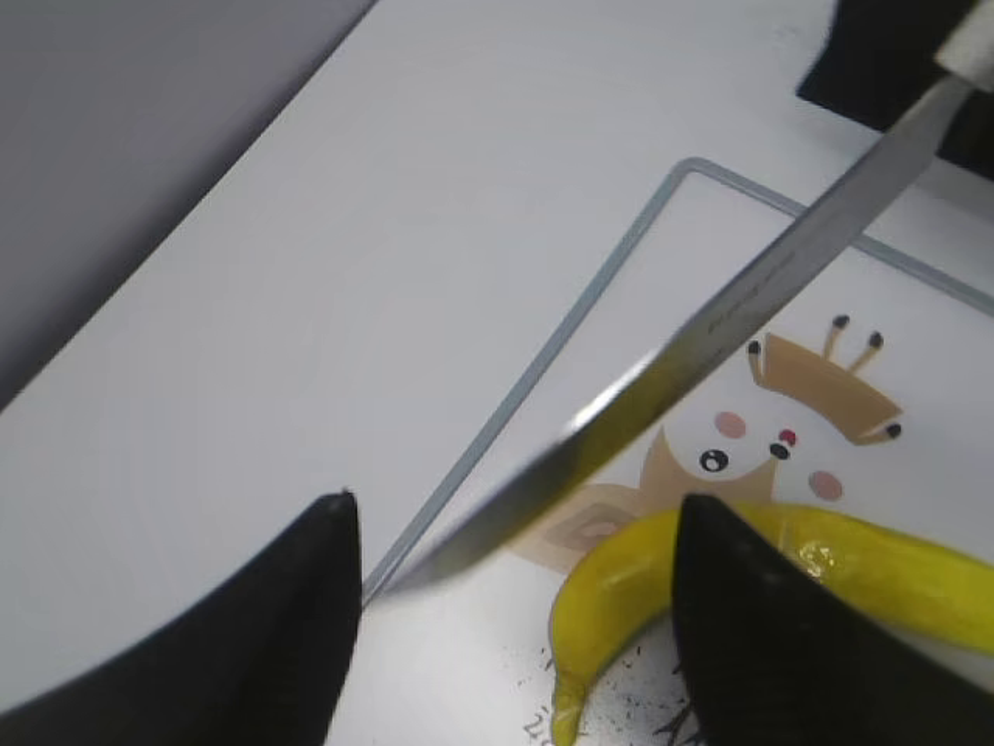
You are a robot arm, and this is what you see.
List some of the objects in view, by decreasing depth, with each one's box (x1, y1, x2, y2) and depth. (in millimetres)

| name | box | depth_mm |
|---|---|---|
| white cutting board | [331, 176, 994, 746] | 315 |
| yellow banana | [550, 504, 994, 746] | 270 |

